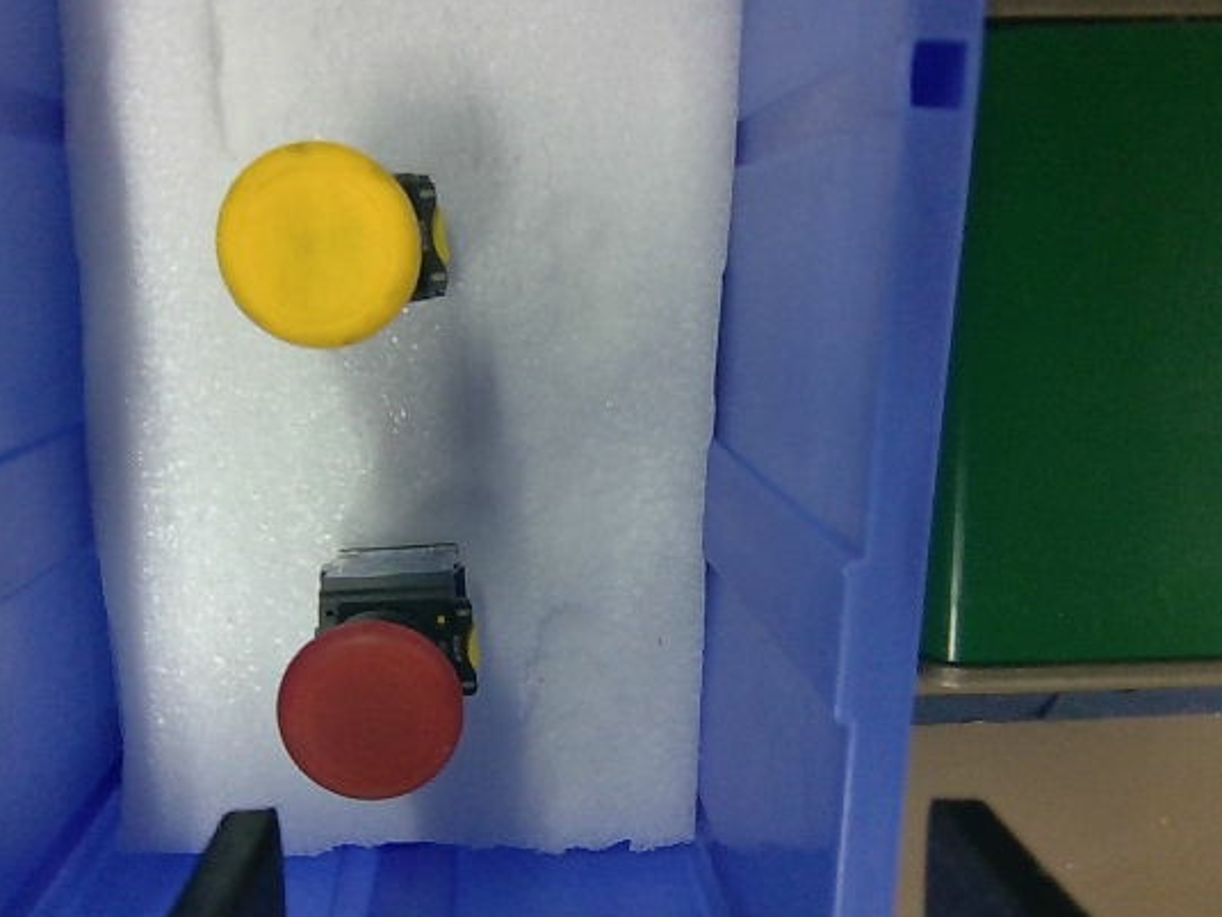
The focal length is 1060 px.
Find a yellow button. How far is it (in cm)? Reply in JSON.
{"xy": [318, 242], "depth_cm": 19.8}
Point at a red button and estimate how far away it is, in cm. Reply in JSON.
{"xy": [368, 705], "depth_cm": 21.6}
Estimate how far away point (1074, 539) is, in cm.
25.2
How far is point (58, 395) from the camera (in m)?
0.267
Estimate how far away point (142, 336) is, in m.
0.274
